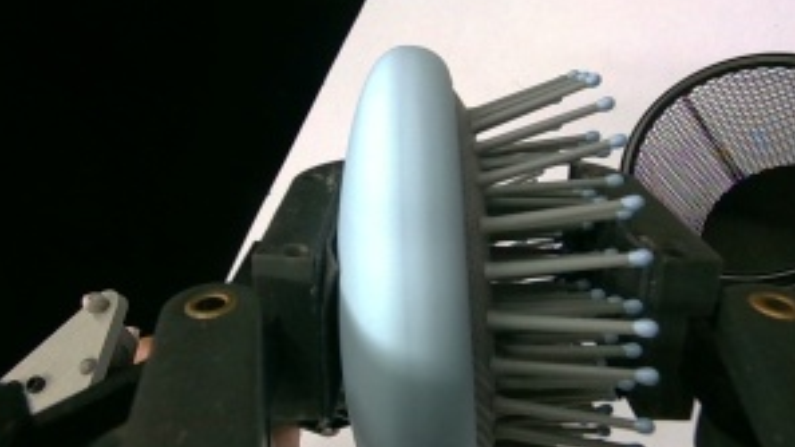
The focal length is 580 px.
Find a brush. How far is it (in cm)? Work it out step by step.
Pixel: (493, 343)
Edges: (341, 269), (646, 269)
Apparent size = 646 − 341 = 305 px
Real size ≈ 4.1 cm
Distance = focal length × real size / apparent size = 580 × 4.1 / 305 = 7.8 cm
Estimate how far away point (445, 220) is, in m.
0.073
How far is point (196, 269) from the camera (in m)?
1.208
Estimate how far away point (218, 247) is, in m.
1.242
